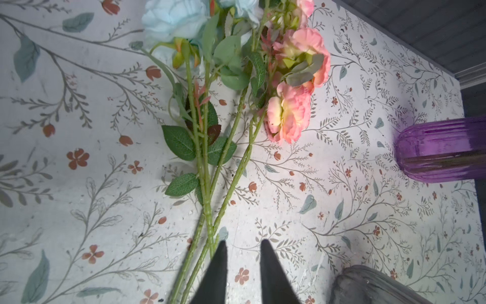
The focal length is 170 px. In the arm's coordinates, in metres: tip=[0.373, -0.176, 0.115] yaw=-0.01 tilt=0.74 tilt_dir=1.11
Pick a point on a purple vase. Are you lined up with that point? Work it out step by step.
Purple vase: pixel (439, 149)
Where the gripper would land if lowered vertically: (208, 220)
Gap right in the image ≈ 0.363 m
Gap up in the image ≈ 0.086 m
Image right, in the arm's axes = (cos(yaw), sin(yaw)) = (cos(-0.01), sin(-0.01)) = (1.000, -0.010)
Image up, in the arm's axes = (-sin(yaw), cos(yaw)) = (0.010, 1.000)
Move = gap right * image right + gap up * image up = 0.363 * (1.000, -0.010) + 0.086 * (0.010, 1.000) = (0.364, 0.082) m
New position = tip + move = (0.373, -0.176) + (0.364, 0.082) = (0.737, -0.094) m
Distance to move = sqrt(0.364^2 + 0.082^2) = 0.373 m
Lined up (within 0.02 m)? 0.373 >= 0.02, so no
